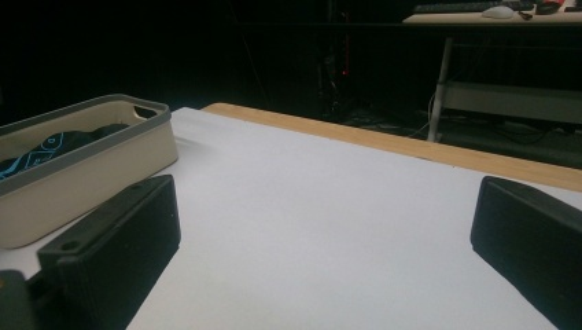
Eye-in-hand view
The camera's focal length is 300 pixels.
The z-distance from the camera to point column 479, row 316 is 0.24 metres.
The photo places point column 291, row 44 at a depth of 1.70 metres.
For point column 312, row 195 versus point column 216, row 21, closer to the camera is point column 312, row 195.
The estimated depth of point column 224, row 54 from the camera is 1.45 metres.
